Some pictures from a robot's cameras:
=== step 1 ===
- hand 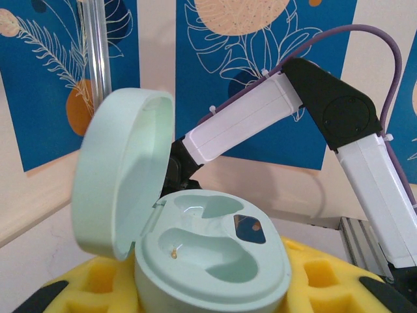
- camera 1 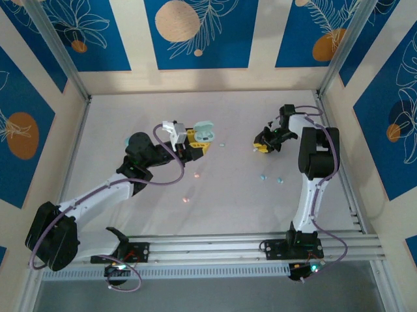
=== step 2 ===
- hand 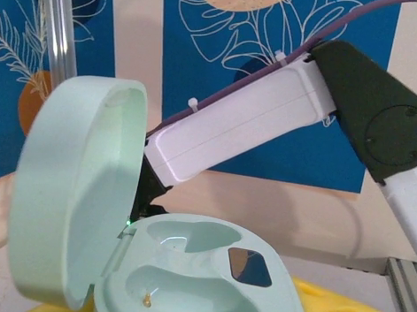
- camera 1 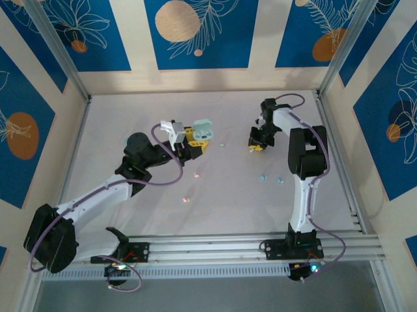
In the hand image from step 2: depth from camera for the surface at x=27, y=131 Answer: 71 centimeters.
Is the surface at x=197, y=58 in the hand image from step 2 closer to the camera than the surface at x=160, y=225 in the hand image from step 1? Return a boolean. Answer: False
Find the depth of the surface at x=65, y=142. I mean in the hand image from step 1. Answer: 69 centimeters.
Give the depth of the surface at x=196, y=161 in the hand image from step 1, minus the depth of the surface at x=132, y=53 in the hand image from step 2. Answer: -34 centimeters.
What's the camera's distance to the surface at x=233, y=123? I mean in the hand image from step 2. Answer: 32 centimeters.
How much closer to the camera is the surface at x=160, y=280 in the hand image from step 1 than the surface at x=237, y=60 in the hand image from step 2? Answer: 62 centimeters.
